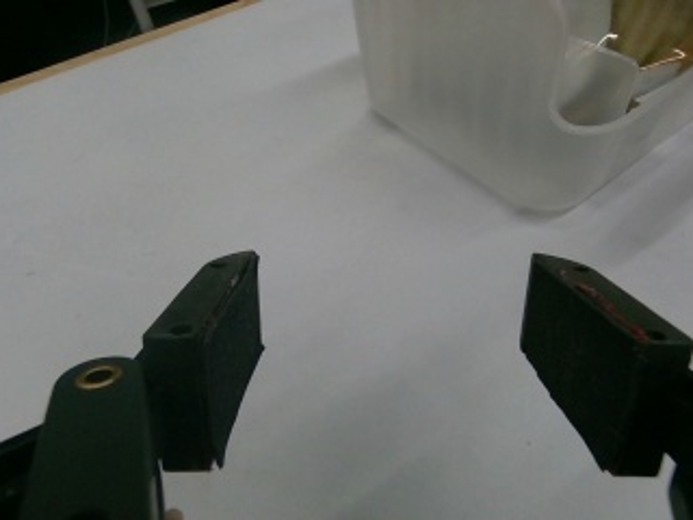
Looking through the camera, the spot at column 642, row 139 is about 0.204 meters away.
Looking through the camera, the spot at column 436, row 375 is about 0.163 meters away.
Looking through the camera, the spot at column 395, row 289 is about 0.188 meters away.
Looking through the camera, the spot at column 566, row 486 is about 0.137 meters away.
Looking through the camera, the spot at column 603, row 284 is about 0.088 meters away.
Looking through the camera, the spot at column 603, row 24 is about 0.214 meters away.
